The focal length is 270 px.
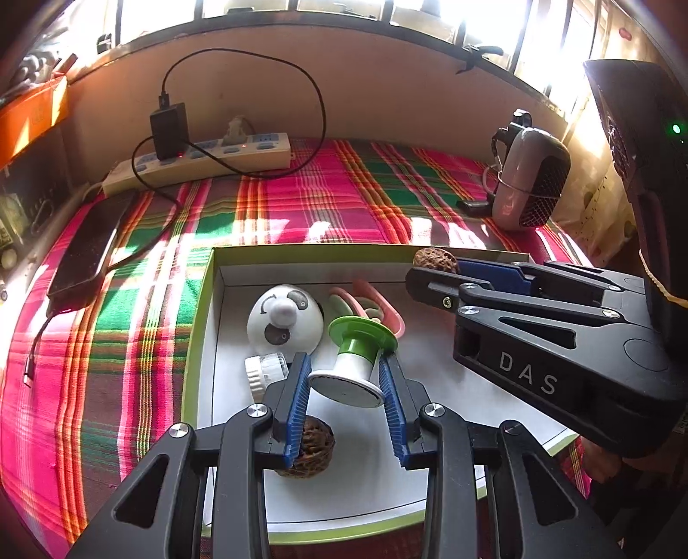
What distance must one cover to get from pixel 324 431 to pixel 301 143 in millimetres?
378

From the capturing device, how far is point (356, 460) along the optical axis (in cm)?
11.2

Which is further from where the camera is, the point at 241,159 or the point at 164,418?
the point at 241,159

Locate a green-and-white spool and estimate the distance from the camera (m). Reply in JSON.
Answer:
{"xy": [355, 357], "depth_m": 0.109}

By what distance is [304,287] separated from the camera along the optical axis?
0.556 feet

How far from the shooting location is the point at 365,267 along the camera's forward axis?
6.66 inches

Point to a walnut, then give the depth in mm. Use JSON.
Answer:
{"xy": [310, 447], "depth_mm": 91}

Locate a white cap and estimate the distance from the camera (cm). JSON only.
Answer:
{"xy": [265, 370], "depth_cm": 10.9}

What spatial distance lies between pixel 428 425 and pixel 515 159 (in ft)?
0.904

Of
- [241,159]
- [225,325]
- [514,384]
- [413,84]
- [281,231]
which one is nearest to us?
[514,384]

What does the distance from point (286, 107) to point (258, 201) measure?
8.25 inches

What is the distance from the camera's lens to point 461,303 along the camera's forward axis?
10.0 centimetres

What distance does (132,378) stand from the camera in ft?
0.379

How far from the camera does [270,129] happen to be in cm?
34.1

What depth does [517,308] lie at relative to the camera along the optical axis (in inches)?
3.11

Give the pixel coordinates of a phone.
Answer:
(83, 250)

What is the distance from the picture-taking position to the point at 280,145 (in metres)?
0.275

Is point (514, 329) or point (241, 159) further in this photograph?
point (241, 159)

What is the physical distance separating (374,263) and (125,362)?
0.576 ft

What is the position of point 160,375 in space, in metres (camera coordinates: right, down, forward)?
(-0.106, 0.048, 0.121)

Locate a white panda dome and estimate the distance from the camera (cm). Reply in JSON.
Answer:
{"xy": [284, 319], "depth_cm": 13.2}

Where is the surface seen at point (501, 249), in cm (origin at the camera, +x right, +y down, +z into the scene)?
(16.9, -4.6, 24.6)
